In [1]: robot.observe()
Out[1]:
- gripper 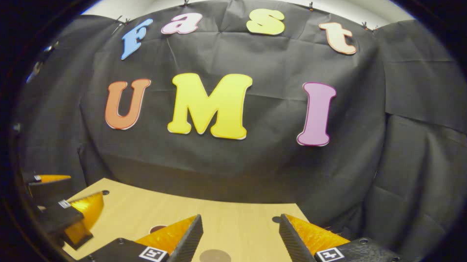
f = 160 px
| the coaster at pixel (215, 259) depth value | 0.308m |
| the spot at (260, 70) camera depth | 0.667m |
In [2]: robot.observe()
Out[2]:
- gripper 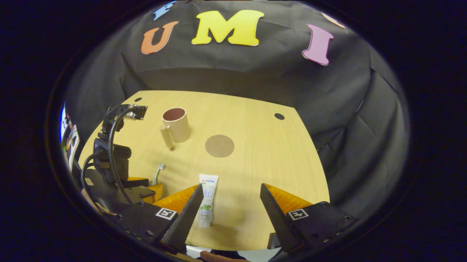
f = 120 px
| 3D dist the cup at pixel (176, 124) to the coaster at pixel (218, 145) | 0.151m |
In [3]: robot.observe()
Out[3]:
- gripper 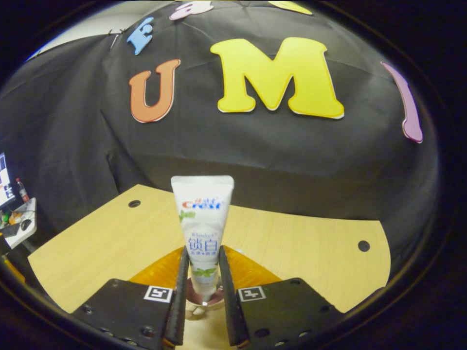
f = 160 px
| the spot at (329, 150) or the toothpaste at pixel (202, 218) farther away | The spot at (329, 150) |
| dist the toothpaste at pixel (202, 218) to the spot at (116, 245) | 0.450m |
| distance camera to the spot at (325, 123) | 0.386m |
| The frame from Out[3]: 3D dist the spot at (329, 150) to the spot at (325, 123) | 0.086m |
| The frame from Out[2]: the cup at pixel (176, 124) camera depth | 0.304m |
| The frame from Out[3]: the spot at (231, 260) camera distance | 0.112m |
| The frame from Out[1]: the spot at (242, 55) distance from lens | 0.669m |
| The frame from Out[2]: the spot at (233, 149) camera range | 0.373m |
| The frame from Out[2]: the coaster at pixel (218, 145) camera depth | 0.378m |
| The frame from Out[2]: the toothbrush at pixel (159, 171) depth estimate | 0.287m |
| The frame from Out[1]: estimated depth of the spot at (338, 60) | 0.641m |
